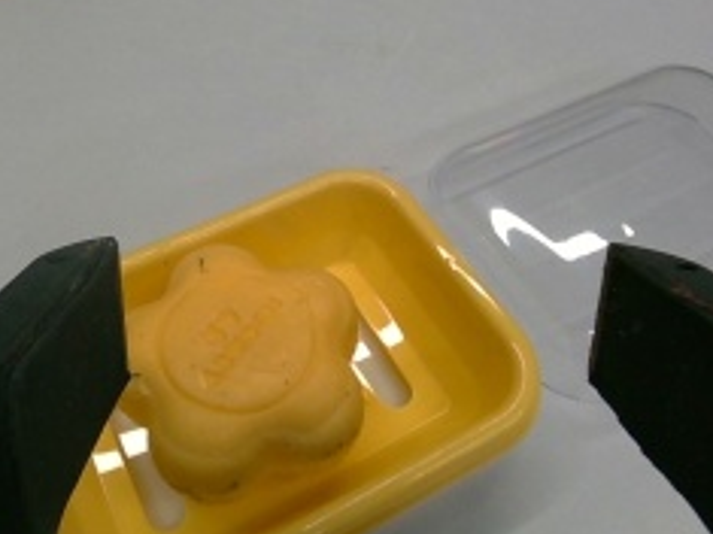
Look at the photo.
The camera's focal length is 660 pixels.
Can you see the orange flower-shaped soap? (Y/N) Answer: Y.
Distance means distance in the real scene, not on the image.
What is the distance between point x=556, y=365 and point x=232, y=28, measured point to point? Answer in a sentence. Answer: The Euclidean distance from point x=556, y=365 to point x=232, y=28 measures 19.8 cm.
Point x=326, y=238 vs point x=681, y=144: is the first one farther from the camera? (Y/N) Answer: N.
